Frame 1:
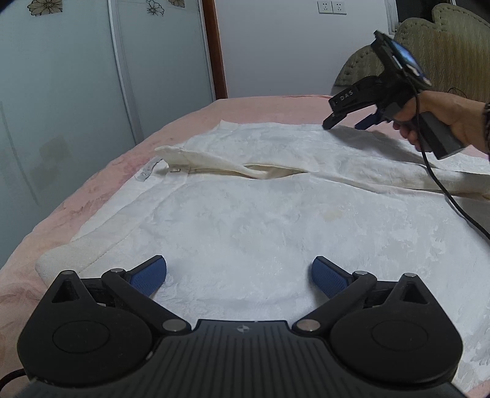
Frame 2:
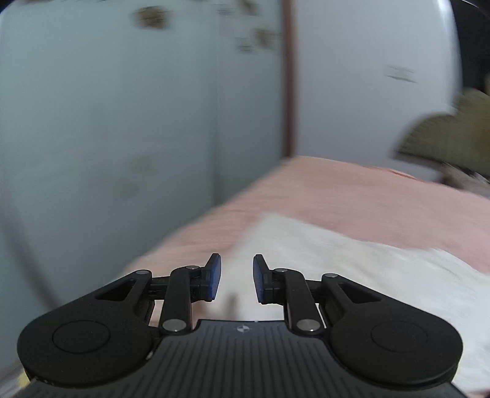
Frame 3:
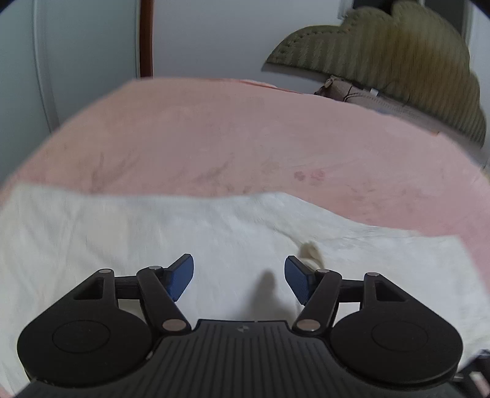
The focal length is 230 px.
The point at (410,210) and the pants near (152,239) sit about 0.33 meters from each other.
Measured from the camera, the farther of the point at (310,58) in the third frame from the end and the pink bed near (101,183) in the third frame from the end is the point at (310,58) in the third frame from the end.
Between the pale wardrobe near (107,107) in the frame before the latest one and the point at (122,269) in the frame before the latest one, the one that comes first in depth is the pale wardrobe near (107,107) in the frame before the latest one.
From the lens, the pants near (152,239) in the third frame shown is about 0.19 meters away.
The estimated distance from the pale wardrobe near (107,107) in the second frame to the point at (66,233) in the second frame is 0.35 meters.
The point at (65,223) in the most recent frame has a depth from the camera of 0.18 meters.
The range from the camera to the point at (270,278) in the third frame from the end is 0.14 meters.
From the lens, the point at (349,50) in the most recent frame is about 1.05 meters away.
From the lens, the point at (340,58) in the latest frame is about 1.10 meters away.
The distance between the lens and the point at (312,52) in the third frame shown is 1.11 meters.
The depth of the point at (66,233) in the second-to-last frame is 0.45 meters.
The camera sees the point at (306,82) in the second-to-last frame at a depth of 1.46 meters.
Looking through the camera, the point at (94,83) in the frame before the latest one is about 0.43 meters away.
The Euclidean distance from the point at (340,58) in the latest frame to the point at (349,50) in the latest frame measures 0.09 meters.
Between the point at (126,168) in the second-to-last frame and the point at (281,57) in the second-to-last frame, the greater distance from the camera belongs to the point at (281,57) in the second-to-last frame.
